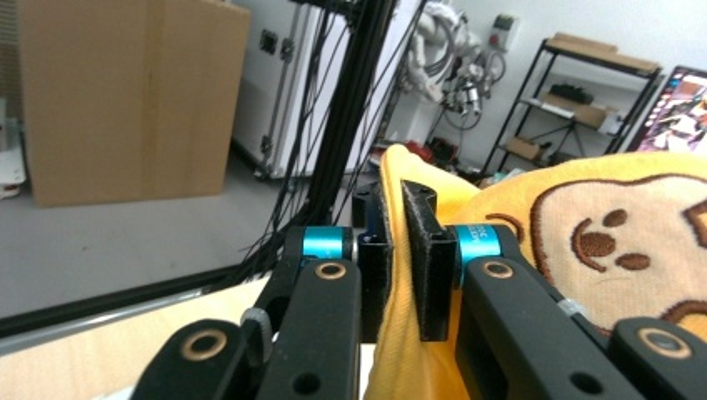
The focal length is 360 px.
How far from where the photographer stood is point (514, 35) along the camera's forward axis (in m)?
2.972

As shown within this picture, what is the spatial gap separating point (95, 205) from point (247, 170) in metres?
0.858

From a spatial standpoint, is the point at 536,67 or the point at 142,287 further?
the point at 536,67

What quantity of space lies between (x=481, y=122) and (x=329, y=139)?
2.356 m

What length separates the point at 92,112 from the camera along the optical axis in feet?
4.517

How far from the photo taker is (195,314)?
410 mm

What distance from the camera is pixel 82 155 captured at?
1433mm

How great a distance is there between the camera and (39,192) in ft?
4.644

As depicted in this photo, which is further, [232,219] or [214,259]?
[232,219]

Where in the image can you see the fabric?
(601, 250)

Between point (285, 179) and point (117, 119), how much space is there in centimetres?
83.4

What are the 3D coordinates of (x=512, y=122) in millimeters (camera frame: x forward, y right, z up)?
(3057, 1348, 651)

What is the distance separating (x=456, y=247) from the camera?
7.9 cm

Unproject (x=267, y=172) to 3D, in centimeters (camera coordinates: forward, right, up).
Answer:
(203.0, -48.0, 15.0)

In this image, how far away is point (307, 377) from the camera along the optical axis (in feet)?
0.155

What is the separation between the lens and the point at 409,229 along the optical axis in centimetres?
9.3

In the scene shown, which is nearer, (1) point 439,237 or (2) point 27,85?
(1) point 439,237

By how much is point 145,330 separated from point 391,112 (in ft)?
8.919
